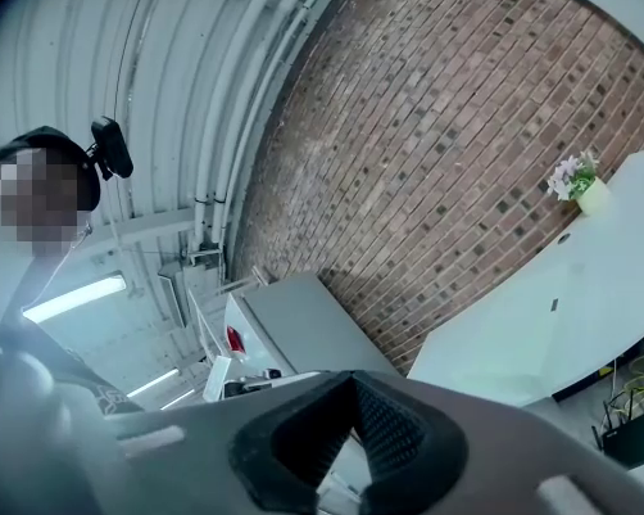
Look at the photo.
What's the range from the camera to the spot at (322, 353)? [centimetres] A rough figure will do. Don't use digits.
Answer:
Ninety centimetres.
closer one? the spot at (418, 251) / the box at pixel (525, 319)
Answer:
The box at pixel (525, 319).
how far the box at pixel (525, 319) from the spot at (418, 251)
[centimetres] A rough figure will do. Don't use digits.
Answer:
Fifty-six centimetres.
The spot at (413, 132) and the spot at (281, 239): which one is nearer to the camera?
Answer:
The spot at (413, 132).
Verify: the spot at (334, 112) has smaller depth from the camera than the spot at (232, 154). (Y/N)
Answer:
Y.
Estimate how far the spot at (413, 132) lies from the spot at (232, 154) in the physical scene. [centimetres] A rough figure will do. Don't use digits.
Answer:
One hundred twenty-five centimetres.
